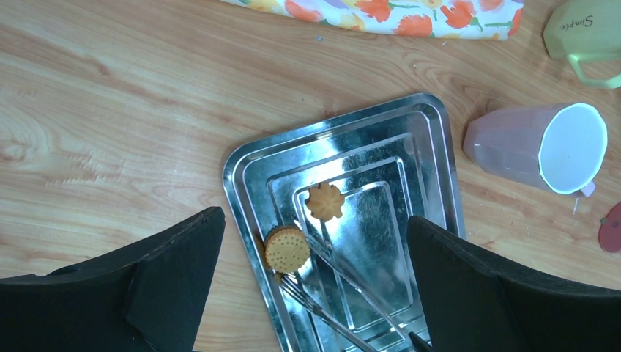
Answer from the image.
Please work out how wide the brown pastry at (326,199) is. Report lengths in mm. 39
What's the grasp width for the orange cookie at (288,251) (mm)? 47
